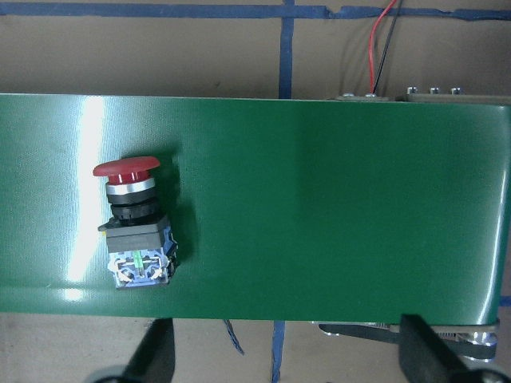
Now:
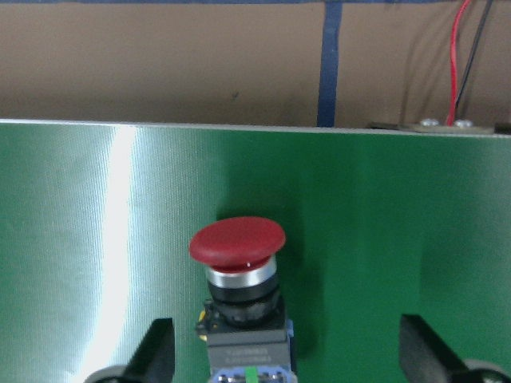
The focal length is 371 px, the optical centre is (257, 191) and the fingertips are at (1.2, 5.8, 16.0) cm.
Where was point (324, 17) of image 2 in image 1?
[281, 28]
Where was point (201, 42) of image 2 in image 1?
[191, 45]
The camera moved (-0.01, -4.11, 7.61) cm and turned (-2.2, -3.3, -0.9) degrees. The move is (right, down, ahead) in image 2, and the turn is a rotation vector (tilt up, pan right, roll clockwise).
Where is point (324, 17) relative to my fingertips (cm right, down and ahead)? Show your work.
In image 1: (281, 28)
Lens distortion: small
Without the rotation = (281, 28) rotated by (2.2, 3.3, 0.9) degrees = (306, 10)
Shift in x = 306 − 324 = -18 px
Pixels from centre = 306 − 257 = 49 px
Depth = (focal length × move right − pixels from centre × move ahead) ÷ shift = (371 × (-0.01) − 49 × 7.61) ÷ (-18) = (-3.71 − 372.89) ÷ (-18) = -376.6 ÷ (-18) = 20.9 cm
Right of the camera = (x − centre x) × depth ÷ focal length = (324 − 257) × 20.9 ÷ 371 = 3.8 cm
Down from the camera = (y − centre y) × depth ÷ focal length = (17 − 191) × 20.9 ÷ 371 = -9.8 cm
Offset = (right, down, depth) − fingertips = (3.8, -9.8, 20.9) − (1.2, 5.8, 16.0) = (2.6, -15.6, 4.9) cm
Is that point where the fingertips would close? no
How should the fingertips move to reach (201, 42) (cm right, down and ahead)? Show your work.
In image 1: (191, 45)
Lens distortion: small, but the shift is too small to rely on once the turn is undone
Estimated depth ≈ 22.1 cm
Right of the camera = (x − centre x) × depth ÷ focal length = (201 − 257) × 22.1 ÷ 371 = -3.3 cm
Down from the camera = (y − centre y) × depth ÷ focal length = (42 − 191) × 22.1 ÷ 371 = -8.9 cm
Offset = (right, down, depth) − fingertips = (-3.3, -8.9, 22.1) − (1.2, 5.8, 16.0) = (-4.5, -14.7, 6.1) cm
Is that point where the fingertips would close? no
